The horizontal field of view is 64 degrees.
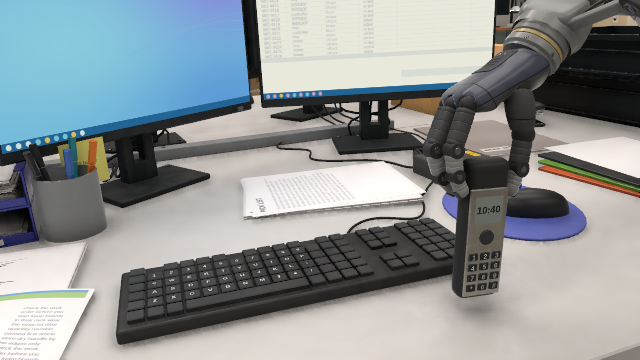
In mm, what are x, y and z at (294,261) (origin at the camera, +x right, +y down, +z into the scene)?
(-31, 99, 621)

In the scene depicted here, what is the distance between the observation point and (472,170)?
1.618 ft

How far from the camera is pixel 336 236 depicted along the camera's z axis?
0.68 metres

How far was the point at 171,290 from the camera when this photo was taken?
566mm

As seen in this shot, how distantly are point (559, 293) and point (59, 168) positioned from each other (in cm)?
73.5

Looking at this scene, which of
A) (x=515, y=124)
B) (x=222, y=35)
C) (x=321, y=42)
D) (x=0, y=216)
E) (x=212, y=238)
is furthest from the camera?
(x=321, y=42)

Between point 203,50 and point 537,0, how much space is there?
666mm

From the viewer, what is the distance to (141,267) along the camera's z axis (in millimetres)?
671

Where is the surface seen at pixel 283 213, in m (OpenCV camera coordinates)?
(-0.059, 0.054, 0.820)

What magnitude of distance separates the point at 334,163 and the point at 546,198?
46.4cm

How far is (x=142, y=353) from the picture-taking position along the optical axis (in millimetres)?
496

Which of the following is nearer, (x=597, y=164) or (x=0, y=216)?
(x=0, y=216)

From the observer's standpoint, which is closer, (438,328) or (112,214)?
(438,328)

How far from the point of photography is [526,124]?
1.626 ft

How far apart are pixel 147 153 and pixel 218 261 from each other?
1.502 feet

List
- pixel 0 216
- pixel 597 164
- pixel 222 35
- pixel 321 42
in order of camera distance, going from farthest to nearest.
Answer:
1. pixel 321 42
2. pixel 222 35
3. pixel 597 164
4. pixel 0 216

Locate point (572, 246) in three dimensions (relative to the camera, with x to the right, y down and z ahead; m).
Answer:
(0.332, 0.087, 0.672)

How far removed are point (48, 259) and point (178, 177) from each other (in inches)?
13.91

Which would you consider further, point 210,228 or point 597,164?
point 597,164

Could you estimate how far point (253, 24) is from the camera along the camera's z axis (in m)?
1.44

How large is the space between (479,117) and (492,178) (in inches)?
41.47

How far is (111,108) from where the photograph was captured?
0.87m

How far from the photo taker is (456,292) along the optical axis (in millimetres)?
535
